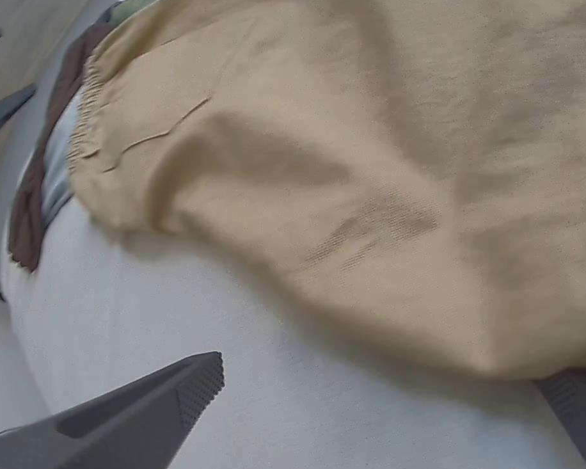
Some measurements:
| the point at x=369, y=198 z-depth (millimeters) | 117 |
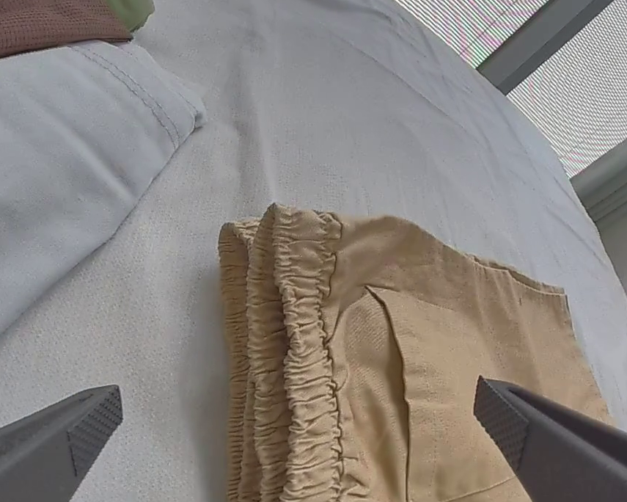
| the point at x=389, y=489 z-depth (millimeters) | 158 |
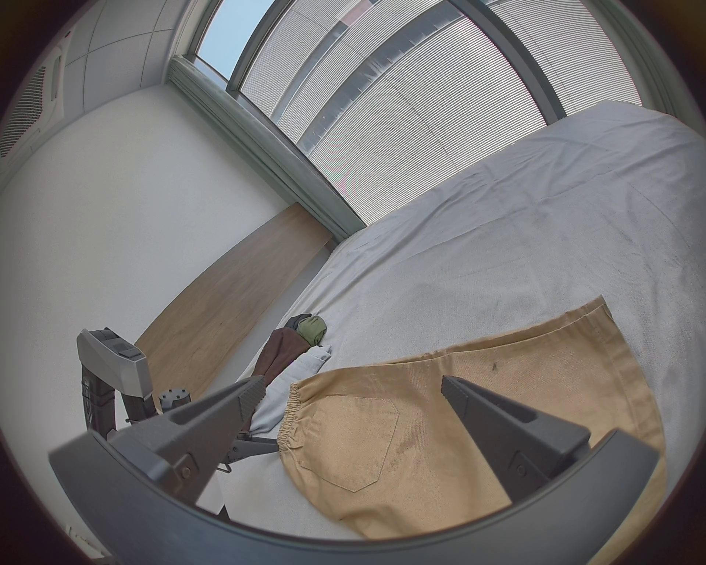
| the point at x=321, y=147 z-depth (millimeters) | 1128 |
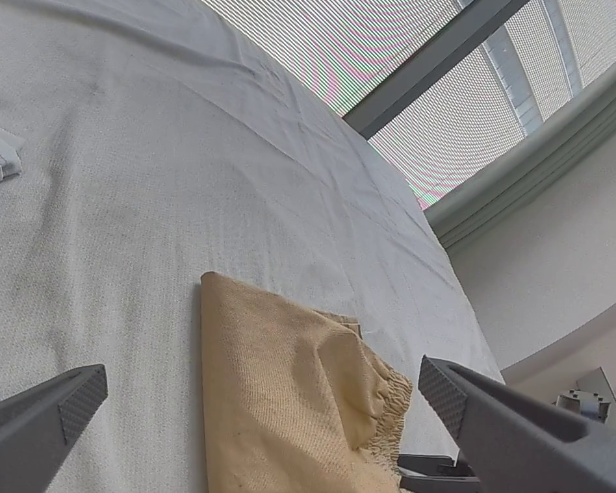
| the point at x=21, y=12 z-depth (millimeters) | 237 |
